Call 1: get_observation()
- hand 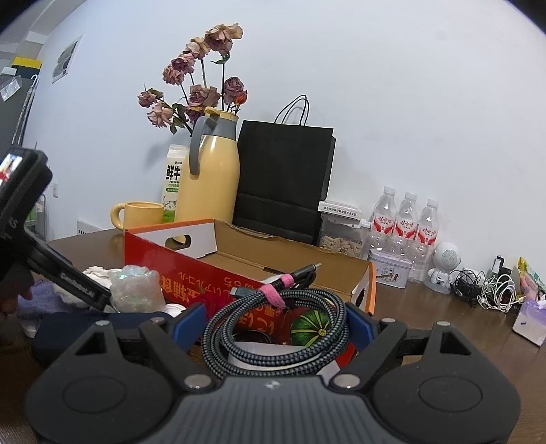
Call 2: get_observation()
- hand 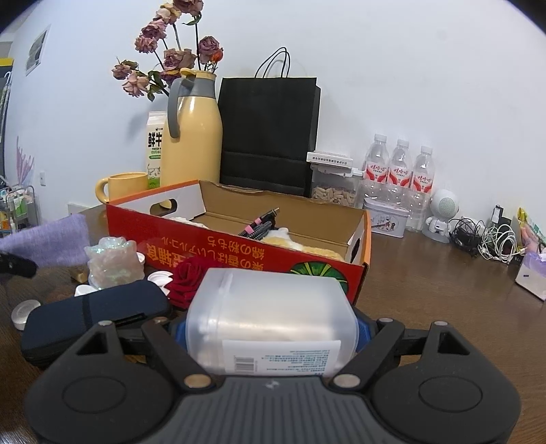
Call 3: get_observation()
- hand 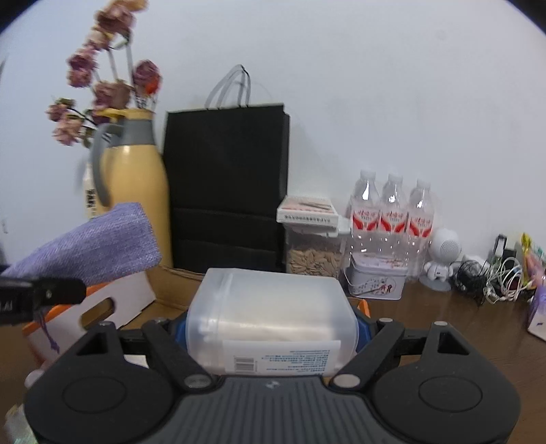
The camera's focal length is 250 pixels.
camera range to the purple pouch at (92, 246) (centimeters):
15
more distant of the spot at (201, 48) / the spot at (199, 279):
spot at (201, 48)
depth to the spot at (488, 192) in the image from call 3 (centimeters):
45
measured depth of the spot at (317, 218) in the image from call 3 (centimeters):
39
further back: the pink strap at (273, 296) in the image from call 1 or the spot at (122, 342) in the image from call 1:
pink strap at (273, 296) in the image from call 1
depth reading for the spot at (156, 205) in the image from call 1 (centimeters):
56
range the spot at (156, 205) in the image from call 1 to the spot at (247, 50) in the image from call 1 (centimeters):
61
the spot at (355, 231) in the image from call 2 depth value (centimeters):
41
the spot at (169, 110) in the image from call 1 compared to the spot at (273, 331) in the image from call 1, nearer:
spot at (273, 331) in the image from call 1
